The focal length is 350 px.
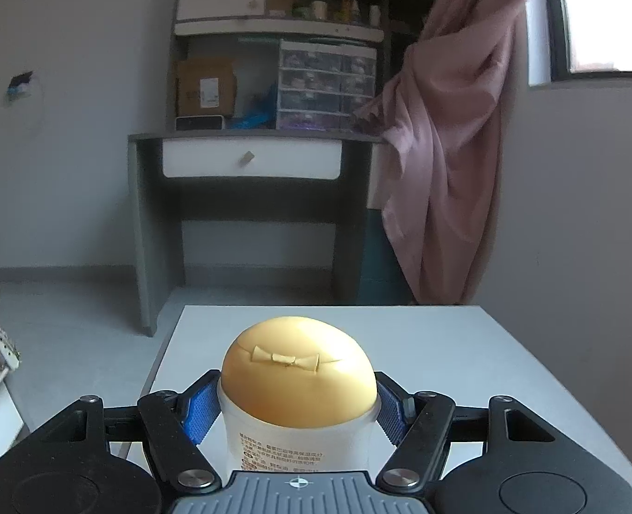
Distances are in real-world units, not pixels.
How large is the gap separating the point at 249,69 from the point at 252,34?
18.1 cm

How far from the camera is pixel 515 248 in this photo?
0.942 m

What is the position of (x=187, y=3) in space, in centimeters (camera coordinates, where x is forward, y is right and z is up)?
(113.0, -52.3, 110.4)

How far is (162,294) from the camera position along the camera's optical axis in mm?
1393

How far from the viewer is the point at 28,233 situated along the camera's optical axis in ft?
4.882

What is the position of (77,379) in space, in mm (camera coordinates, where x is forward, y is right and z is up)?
(940, -810, -395)

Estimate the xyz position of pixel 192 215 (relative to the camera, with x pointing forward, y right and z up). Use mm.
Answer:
(1609, -587, 205)

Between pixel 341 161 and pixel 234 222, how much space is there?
28.41 inches

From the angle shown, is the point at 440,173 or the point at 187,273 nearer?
the point at 440,173

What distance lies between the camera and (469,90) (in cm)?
96.4

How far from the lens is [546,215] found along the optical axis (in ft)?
2.658

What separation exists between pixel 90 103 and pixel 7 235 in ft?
3.064

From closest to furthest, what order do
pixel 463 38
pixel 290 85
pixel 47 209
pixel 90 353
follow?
pixel 463 38 → pixel 90 353 → pixel 290 85 → pixel 47 209

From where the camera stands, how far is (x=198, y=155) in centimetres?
107.7

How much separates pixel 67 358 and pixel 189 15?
57.67 inches

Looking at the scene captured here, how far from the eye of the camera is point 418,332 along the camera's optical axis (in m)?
0.446

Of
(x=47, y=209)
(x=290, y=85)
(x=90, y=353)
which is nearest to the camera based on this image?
(x=90, y=353)

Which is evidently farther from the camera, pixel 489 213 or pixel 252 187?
pixel 252 187

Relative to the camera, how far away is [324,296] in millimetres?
1666

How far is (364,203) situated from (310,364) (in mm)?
1119

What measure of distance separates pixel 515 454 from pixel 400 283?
1.212 m

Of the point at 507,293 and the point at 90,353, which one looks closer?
the point at 507,293

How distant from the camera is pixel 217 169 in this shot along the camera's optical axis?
109.8cm
